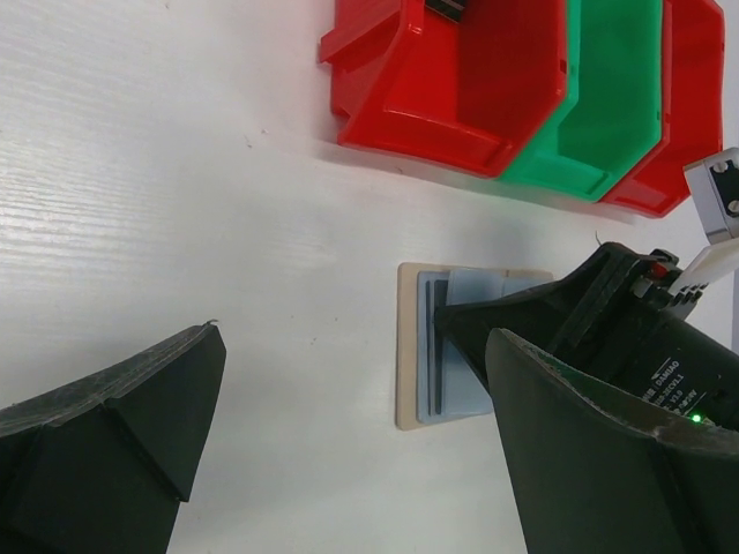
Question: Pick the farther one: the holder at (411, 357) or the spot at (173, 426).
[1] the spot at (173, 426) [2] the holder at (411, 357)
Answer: 2

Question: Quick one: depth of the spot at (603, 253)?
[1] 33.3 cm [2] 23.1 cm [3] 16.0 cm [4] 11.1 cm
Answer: 2

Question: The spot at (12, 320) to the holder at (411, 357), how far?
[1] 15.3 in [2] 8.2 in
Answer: 2

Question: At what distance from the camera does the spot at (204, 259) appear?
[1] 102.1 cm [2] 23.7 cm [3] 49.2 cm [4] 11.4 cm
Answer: 2

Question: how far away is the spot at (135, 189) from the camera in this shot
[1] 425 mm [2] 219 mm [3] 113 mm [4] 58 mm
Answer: 2

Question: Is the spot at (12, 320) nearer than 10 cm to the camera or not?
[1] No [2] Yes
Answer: 1

